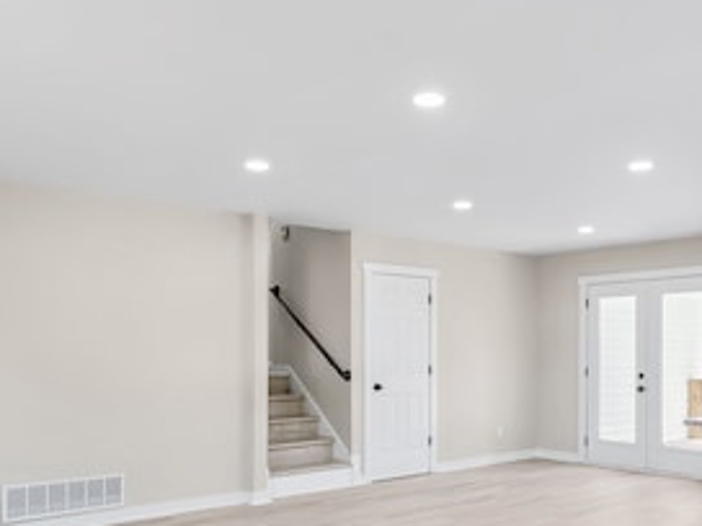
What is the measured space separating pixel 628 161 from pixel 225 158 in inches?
101

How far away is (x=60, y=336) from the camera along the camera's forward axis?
228 inches

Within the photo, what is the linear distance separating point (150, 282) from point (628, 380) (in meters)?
5.19

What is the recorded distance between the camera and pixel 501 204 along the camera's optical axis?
6.13m

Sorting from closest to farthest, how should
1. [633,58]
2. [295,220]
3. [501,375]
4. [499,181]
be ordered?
[633,58]
[499,181]
[295,220]
[501,375]

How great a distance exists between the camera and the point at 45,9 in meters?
2.90

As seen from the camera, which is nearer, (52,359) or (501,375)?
(52,359)

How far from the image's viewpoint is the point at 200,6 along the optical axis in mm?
2836

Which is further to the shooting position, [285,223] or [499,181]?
[285,223]

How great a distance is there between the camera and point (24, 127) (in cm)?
438

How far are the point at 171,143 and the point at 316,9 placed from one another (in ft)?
6.70

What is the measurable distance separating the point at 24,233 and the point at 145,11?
11.0 feet

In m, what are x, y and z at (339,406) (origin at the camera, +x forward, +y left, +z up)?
(7.58, 0.10, -1.51)

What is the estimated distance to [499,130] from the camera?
4.14 metres

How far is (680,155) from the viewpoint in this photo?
4524mm

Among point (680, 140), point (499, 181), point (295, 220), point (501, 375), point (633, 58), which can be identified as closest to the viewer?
point (633, 58)

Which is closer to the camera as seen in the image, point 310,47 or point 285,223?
point 310,47

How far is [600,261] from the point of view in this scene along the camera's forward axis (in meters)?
8.46

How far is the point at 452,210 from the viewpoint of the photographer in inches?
252

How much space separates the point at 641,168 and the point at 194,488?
4.37 m

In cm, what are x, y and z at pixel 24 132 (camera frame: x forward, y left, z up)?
(448, 178, 69)

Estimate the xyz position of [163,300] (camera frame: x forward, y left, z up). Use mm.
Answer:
(6329, 1511, -344)

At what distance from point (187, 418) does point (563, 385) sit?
4656mm
